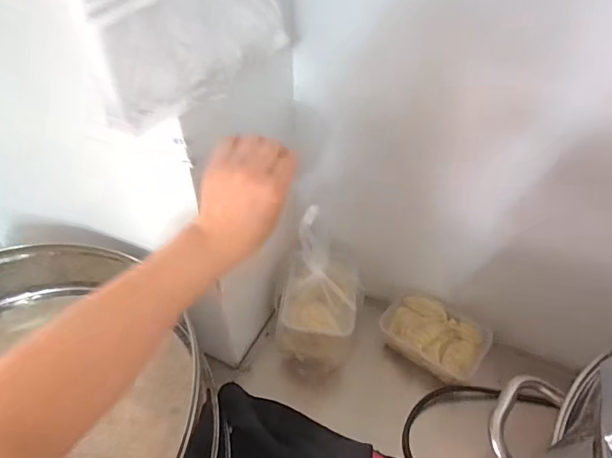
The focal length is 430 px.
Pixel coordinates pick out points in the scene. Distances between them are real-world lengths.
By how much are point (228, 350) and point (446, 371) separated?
0.361 meters

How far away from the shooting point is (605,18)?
531mm

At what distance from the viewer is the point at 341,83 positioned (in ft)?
2.096

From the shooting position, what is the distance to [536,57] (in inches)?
22.91

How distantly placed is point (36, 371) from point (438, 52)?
0.607m

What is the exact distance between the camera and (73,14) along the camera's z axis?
0.291m

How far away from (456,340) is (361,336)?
180 mm

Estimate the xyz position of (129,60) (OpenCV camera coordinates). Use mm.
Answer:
(-132, -126, 319)

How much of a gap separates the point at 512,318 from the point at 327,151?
1.437 ft

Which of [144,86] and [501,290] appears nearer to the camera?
[144,86]

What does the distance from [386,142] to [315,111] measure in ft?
0.393

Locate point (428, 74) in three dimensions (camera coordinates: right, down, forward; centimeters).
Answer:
(18.0, -22.6, 62.7)

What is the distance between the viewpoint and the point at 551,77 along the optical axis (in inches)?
22.92

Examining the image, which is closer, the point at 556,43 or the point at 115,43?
the point at 115,43

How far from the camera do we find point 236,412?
67.3 cm

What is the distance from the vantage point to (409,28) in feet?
1.996

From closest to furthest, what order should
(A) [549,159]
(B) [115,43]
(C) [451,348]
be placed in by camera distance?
1. (B) [115,43]
2. (A) [549,159]
3. (C) [451,348]

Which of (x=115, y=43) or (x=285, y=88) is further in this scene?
(x=285, y=88)

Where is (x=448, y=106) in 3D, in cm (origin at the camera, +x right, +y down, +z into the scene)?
(21.3, -18.4, 63.9)

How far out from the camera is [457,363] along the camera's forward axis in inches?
26.92

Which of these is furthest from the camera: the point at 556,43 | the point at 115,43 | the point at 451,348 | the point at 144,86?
the point at 451,348

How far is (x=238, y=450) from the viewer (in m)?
0.639

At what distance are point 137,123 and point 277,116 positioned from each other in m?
0.349
